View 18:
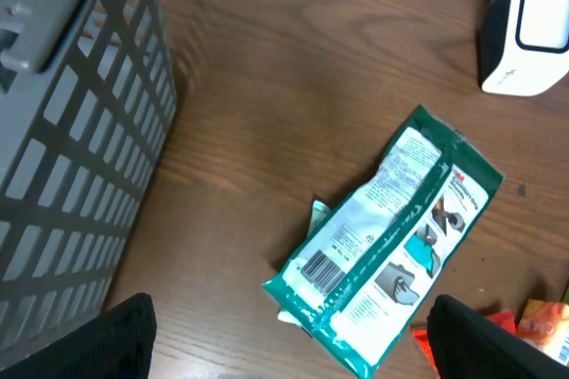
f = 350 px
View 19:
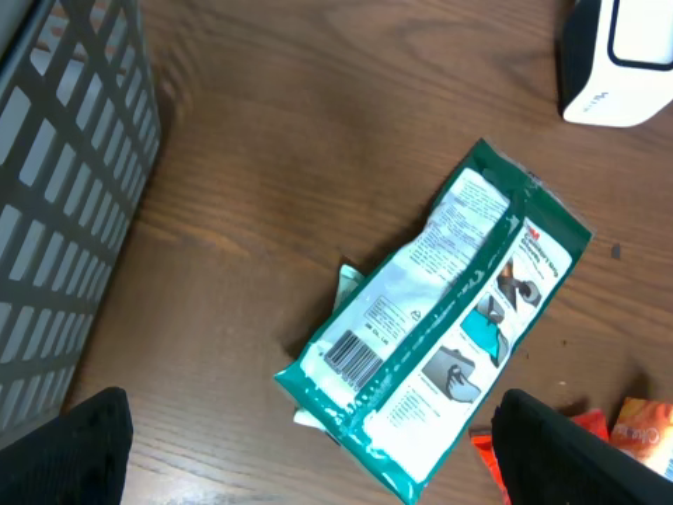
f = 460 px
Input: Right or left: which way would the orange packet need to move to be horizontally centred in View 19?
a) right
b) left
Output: b
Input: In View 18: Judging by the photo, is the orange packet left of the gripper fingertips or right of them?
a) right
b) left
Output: a
